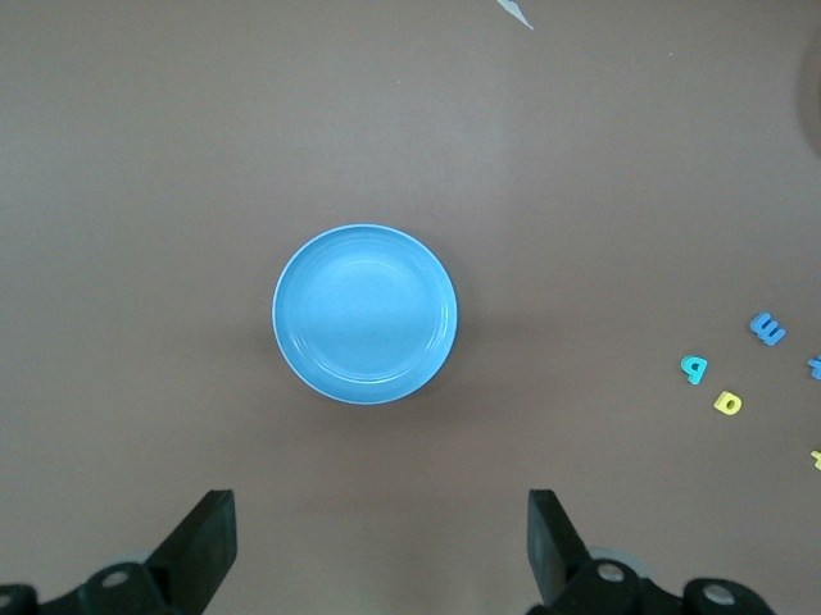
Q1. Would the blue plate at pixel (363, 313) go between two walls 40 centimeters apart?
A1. yes

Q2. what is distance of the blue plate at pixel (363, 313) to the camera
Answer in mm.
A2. 551

